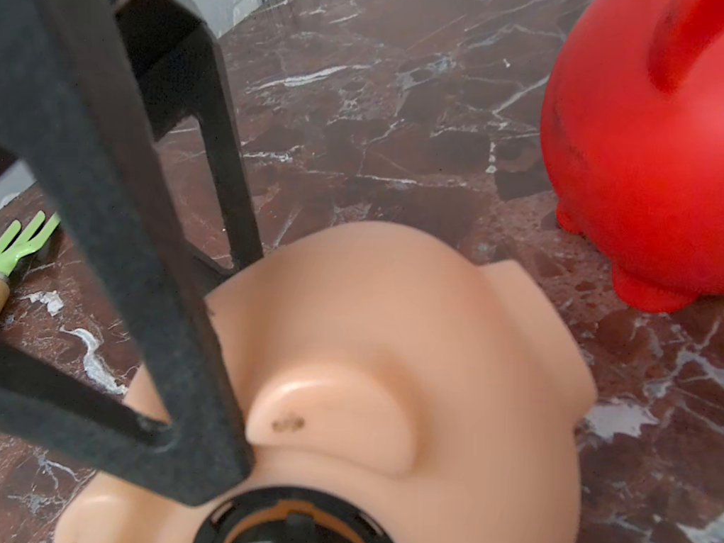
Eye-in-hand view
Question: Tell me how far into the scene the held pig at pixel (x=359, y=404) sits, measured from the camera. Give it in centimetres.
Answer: 7.9 cm

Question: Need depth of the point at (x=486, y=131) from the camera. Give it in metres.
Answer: 0.314 m

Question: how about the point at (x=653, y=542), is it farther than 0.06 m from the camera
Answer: yes

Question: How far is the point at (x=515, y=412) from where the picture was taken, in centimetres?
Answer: 9.5 cm

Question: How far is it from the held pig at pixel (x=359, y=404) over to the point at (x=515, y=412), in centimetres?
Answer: 3.4 cm

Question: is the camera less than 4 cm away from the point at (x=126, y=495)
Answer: no

